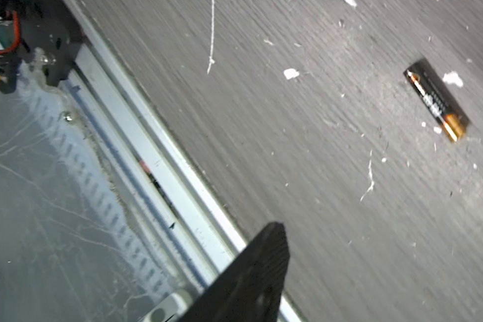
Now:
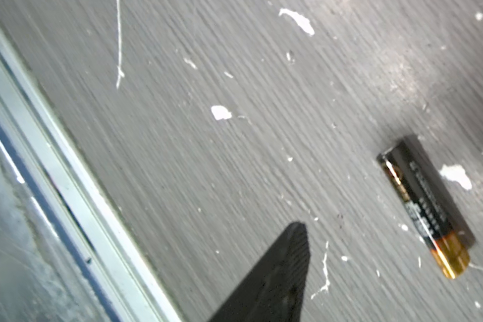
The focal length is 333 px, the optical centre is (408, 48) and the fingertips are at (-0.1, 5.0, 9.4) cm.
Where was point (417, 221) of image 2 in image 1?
[430, 107]
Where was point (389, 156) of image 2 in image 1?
[409, 69]
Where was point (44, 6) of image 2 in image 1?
[150, 22]
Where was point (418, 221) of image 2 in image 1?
[431, 107]
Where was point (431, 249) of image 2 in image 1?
[440, 125]
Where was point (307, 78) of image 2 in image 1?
[353, 36]
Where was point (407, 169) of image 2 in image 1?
[422, 76]
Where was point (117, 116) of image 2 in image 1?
[206, 95]
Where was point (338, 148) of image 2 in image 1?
[376, 80]
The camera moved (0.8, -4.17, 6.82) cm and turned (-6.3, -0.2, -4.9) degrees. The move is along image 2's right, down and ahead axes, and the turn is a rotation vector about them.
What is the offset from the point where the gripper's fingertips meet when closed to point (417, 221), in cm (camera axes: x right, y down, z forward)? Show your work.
In image 1: (430, 107)
Lens distortion: small
With the camera's turn undone = (430, 107) rotated by (6.3, 0.2, 4.9) degrees = (427, 72)
Disparity in y = 72 − 221 = -149 px
Pixels from centre = 72 − 48 = 24 px
Depth = (focal length × move down − pixels from centre × move ahead) / disparity = (333 × (-4.17) − 24 × 6.82) / (-149) = (-1388.61 − 163.68) / (-149) = -1552.29 / (-149) = 10.4 cm
Right of the camera ≈ 0.3 cm
Down from the camera ≈ 5.1 cm
From the fingertips = (right, down, depth) − fingertips = (0.3, 5.1, 10.4) − (-0.1, 5.0, 9.4) = (0.4, 0.1, 1.0) cm
Between the fingers? maybe
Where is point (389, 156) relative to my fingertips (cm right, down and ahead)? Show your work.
In image 1: (409, 69)
Lens distortion: small
With the camera's turn undone = (409, 69) rotated by (6.3, 0.2, 4.9) degrees = (410, 32)
Disparity in y = 32 − 156 = -124 px
Pixels from centre = 32 − 48 = -16 px
Depth = (focal length × move down − pixels from centre × move ahead) / disparity = (333 × (-4.17) − (-16) × 6.82) / (-124) = (-1388.61 − (-109.12)) / (-124) = -1279.49 / (-124) = 10.3 cm
Right of the camera ≈ -0.6 cm
Down from the camera ≈ 3.1 cm
From the fingertips = (right, down, depth) − fingertips = (-0.6, 3.1, 10.3) − (-0.1, 5.0, 9.4) = (-0.5, -1.9, 0.9) cm
Between the fingers? no
